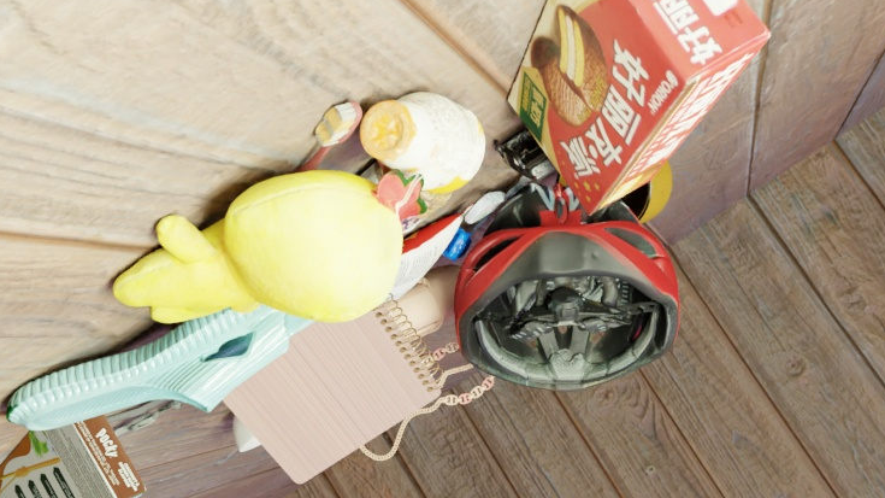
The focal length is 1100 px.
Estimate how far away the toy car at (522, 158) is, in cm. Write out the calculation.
Edge pixels: (509, 136), (542, 181)
Physical span ≈ 4.6 cm
Apparent span = √((542 − 509)² + (181 − 136)²) = 56 px
Distance = focal length × physical span ÷ apparent span = 1100 × 4.6 ÷ 56 = 90.4 cm
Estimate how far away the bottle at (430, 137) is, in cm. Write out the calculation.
Edge pixels: (359, 138), (486, 138)
Physical span ≈ 8.2 cm
Apparent span = 486 − 359 = 127 px
Distance = focal length × physical span ÷ apparent span = 1100 × 8.2 ÷ 127 = 71.0 cm
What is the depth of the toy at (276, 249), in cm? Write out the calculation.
Edge pixels: (115, 278), (397, 276)
Physical span ≈ 18.1 cm
Apparent span = √((397 − 115)² + (278 − 276)²) = 282 px
Distance = focal length × physical span ÷ apparent span = 1100 × 18.1 ÷ 282 = 70.6 cm
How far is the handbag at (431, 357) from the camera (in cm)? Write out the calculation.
Edge pixels: (369, 458), (490, 375)
Physical span ≈ 16.1 cm
Apparent span = √((490 − 369)² + (458 − 375)²) = 147 px
Distance = focal length × physical span ÷ apparent span = 1100 × 16.1 ÷ 147 = 120.5 cm
